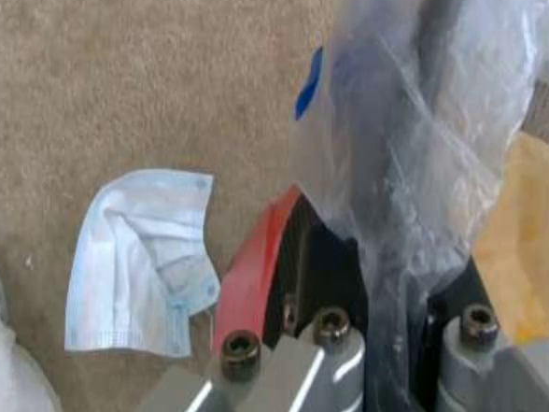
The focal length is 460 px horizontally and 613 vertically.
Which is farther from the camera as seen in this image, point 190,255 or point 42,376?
point 190,255

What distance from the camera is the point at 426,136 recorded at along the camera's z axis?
0.097 meters

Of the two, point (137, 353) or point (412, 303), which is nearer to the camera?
point (412, 303)

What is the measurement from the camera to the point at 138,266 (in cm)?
36.2

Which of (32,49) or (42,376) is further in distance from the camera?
(32,49)

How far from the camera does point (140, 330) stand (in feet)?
1.141

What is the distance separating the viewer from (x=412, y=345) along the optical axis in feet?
0.326

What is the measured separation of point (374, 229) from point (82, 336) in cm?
28.0

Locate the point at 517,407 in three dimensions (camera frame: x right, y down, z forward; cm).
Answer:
(4.4, 2.8, 7.8)

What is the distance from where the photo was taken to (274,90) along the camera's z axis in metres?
0.422

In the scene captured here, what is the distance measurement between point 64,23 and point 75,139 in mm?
73

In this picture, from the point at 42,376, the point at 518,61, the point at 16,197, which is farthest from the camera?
the point at 16,197

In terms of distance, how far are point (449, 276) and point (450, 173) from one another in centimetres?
1.8

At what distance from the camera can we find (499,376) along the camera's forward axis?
0.083m

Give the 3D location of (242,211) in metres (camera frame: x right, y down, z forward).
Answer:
(-0.026, 0.004, 0.405)

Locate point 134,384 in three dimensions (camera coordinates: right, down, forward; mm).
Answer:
(-109, 106, 376)

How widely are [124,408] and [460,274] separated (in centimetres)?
33.1

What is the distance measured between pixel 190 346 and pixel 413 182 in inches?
11.53

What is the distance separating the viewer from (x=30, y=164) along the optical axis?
38.0cm

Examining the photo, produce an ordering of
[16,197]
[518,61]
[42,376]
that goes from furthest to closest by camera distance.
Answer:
[16,197] → [42,376] → [518,61]

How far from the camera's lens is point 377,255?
102 mm

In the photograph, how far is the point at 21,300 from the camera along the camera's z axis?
0.368 meters

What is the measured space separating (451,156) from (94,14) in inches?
14.71
